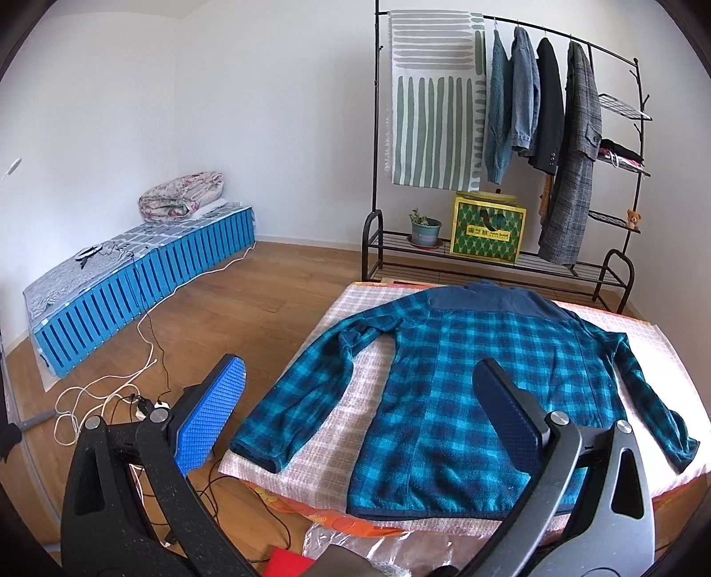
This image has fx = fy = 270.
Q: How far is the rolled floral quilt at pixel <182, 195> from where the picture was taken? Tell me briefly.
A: Depth: 157 cm.
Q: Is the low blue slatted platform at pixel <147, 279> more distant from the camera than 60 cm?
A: Yes.
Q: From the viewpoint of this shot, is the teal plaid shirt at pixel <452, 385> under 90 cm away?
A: Yes.
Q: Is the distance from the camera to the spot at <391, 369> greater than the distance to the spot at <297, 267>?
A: No.
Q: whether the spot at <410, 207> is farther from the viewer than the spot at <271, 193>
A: No.
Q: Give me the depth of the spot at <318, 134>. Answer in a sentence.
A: It's about 159 cm away.
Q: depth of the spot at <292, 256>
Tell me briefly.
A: Looks like 182 cm.
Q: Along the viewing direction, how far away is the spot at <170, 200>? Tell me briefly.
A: Close to 163 cm.
